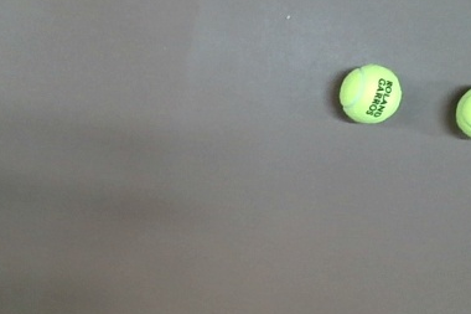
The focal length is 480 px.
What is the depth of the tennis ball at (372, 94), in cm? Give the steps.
Actual span ≈ 6.8 cm
Endpoints: (340, 94), (400, 94)
Span in pixels = 400 - 340 = 60 px
Depth = focal length * actual span / span in pixels = 480 * 6.8 / 60 = 54.4 cm
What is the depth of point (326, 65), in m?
0.59
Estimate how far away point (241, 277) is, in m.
0.64
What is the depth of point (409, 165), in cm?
61.3
